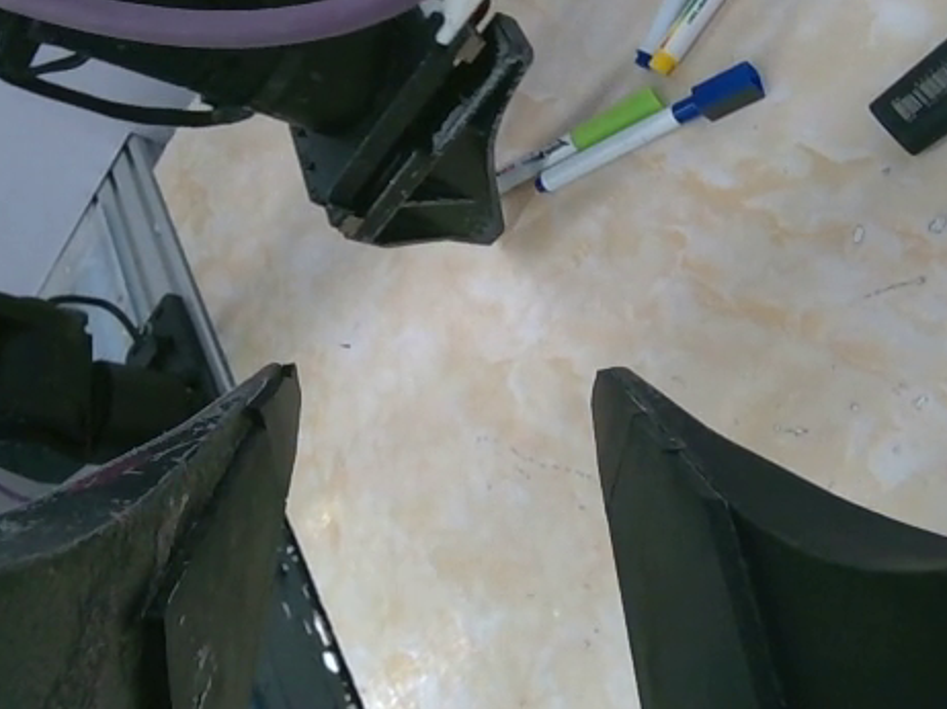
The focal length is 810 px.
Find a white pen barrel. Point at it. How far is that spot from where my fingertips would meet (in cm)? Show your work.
Where the fingertips would meet: at (449, 382), depth ≈ 14.9 cm
White pen barrel: at (659, 123), depth ≈ 32.2 cm
Forward = object depth - fingertip depth = 32.2 - 14.9 = 17.3 cm
Right of the fingertips ≈ 8.0 cm
Down from the fingertips ≈ -8.0 cm
Distance = √(forward² + right² + down²) = √(17.3² + 8.0² + (-8.0)²) = 20.7 cm
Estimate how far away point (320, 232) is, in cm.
47.9
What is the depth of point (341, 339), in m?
0.44
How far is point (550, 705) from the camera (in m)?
0.30
